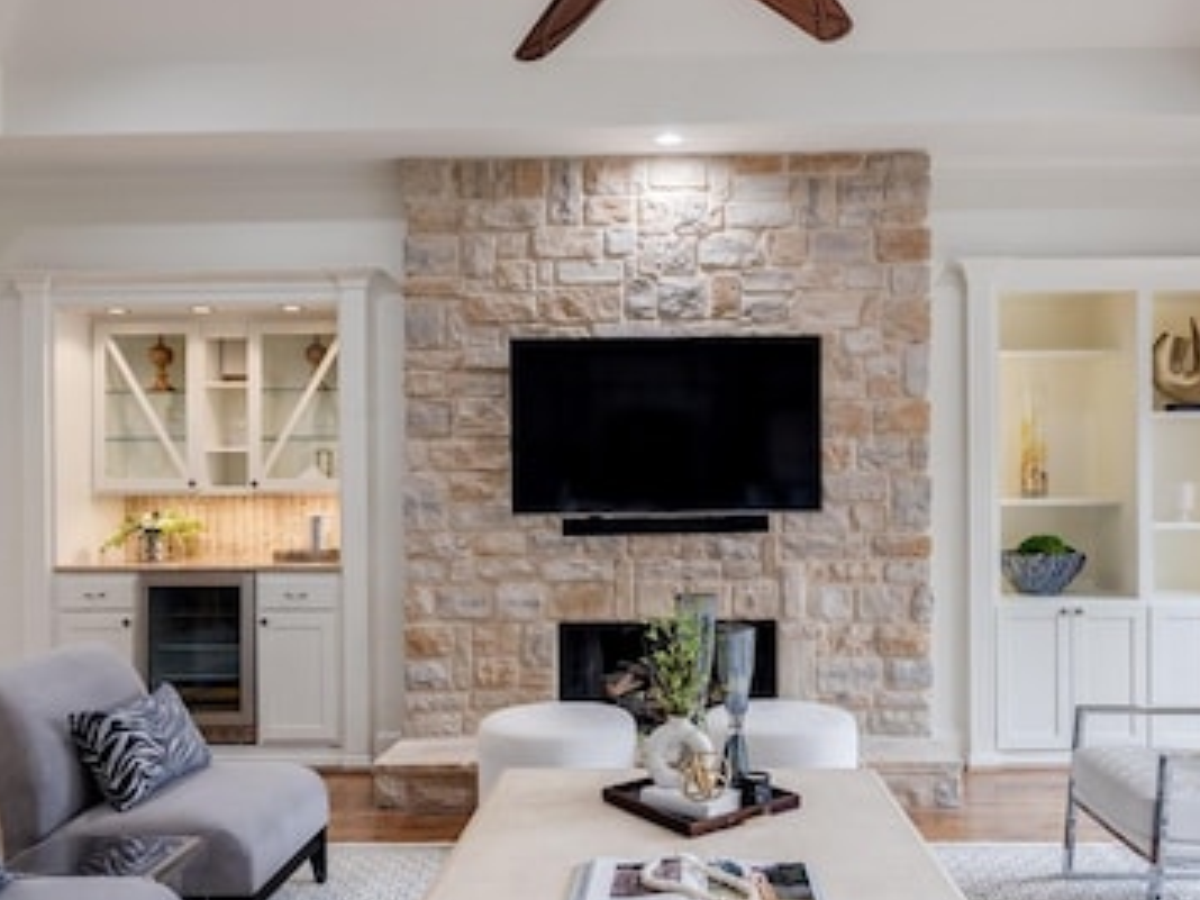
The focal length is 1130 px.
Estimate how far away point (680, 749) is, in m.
2.848
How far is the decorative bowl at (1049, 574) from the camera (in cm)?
516.8
